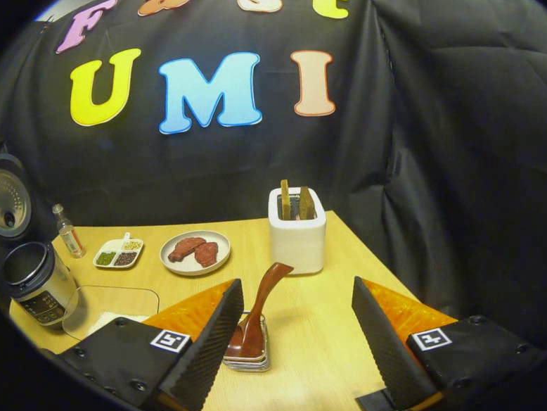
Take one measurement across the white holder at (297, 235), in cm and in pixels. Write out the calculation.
Real span ≈ 11.3 cm
Edges: (270, 231), (325, 231)
Span in pixels = 325 - 270 = 55 px
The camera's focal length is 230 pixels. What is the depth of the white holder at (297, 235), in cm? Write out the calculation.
Distance from the camera = focal length * real span / span in pixels = 230 * 11.3 / 55 = 47.3 cm
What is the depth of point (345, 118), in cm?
82.5
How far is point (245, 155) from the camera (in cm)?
76.3
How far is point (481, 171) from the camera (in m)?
0.560
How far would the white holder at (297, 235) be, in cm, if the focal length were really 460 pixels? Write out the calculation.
Distance from the camera = focal length * real span / span in pixels = 460 * 11.3 / 55 = 94.5 cm
